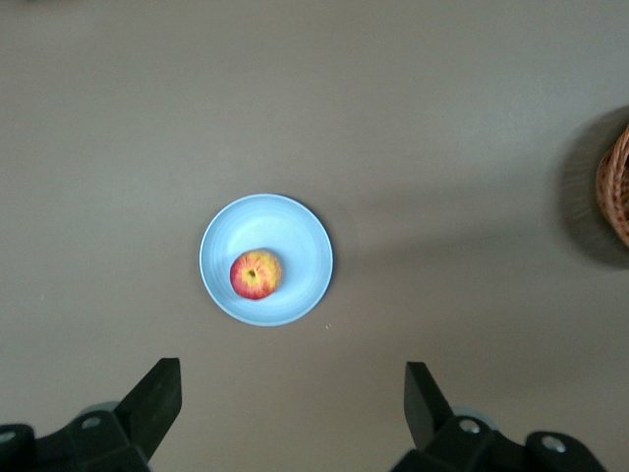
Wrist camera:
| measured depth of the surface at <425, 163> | 57.6 cm |
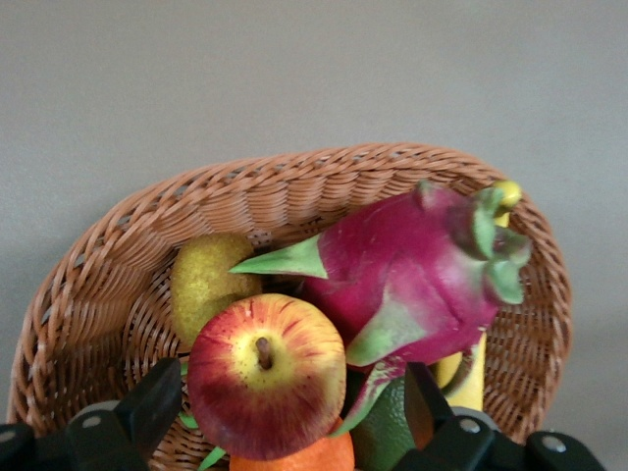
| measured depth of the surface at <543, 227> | 25.6 cm |
